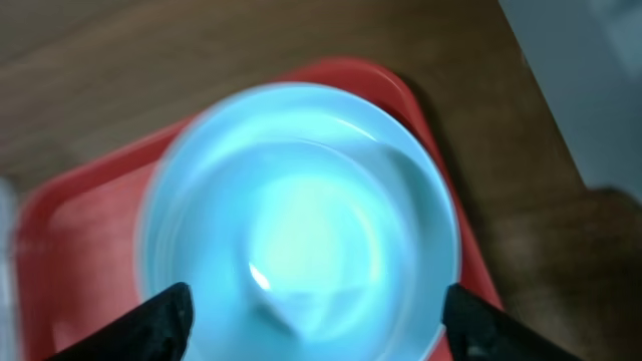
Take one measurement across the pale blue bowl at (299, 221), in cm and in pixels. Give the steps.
Physical size ≈ 18.1 cm
Edges: (139, 222), (455, 222)
Apparent size = 455 - 139 = 316 px
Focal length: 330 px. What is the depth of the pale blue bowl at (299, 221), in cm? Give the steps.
Depth = focal length · physical size / apparent size = 330 · 18.1 / 316 = 18.9 cm
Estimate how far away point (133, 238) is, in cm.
22.6
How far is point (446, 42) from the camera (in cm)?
19.8
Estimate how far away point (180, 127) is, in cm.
22.1
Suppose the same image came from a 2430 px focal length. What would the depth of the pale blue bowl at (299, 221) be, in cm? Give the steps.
Depth = focal length · physical size / apparent size = 2430 · 18.1 / 316 = 139.2 cm
